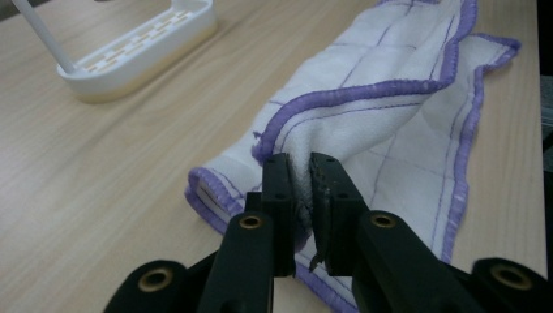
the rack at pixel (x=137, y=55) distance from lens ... 0.235 meters.
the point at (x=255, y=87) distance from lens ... 0.234 meters.
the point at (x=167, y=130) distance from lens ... 0.207 meters.
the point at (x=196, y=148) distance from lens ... 0.194 meters.
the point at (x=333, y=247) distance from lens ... 0.077 meters.
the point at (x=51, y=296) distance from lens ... 0.136 meters.
